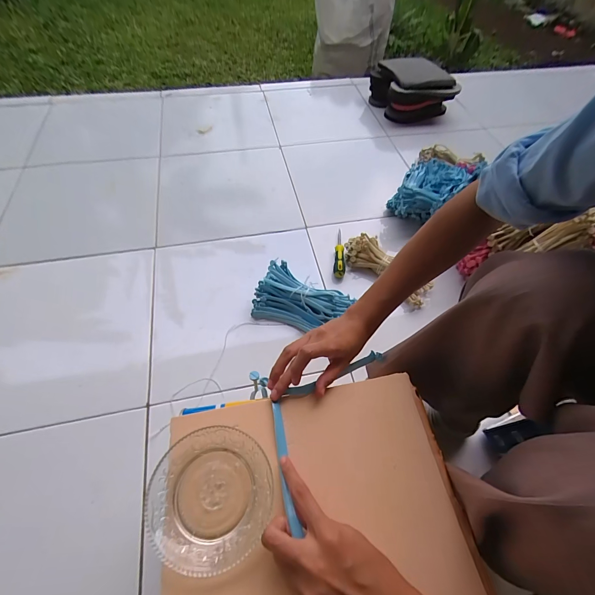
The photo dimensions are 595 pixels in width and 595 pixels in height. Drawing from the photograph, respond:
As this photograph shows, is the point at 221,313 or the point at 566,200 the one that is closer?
the point at 566,200

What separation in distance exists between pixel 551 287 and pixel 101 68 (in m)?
2.246

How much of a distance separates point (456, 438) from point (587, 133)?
48.5 centimetres

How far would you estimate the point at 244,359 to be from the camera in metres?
0.627

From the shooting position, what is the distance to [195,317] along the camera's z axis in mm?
656

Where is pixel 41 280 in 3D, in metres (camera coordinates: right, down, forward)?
(-0.609, -0.040, 0.719)

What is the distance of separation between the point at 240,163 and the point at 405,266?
32.74 inches

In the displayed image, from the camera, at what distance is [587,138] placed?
0.221 m

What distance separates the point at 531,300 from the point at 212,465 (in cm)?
32.8

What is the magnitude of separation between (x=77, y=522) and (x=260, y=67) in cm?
220.4

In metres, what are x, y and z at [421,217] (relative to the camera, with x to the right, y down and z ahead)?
(0.330, -0.212, 0.805)

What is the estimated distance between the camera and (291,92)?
3.817 ft

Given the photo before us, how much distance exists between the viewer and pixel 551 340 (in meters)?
0.240

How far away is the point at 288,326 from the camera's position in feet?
2.159

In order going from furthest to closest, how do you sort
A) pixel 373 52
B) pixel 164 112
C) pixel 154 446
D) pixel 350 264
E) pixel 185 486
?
pixel 373 52, pixel 164 112, pixel 350 264, pixel 154 446, pixel 185 486

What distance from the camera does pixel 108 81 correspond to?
5.201 ft

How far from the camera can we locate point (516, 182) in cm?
27.6

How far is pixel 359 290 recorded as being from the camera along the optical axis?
799 millimetres

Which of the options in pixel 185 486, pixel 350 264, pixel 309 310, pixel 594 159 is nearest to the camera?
pixel 594 159

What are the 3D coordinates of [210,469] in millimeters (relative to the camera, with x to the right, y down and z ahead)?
(-88, 174, 305)

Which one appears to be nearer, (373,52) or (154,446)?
(154,446)

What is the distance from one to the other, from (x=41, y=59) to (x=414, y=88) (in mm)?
1960

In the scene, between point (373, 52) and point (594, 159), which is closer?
point (594, 159)
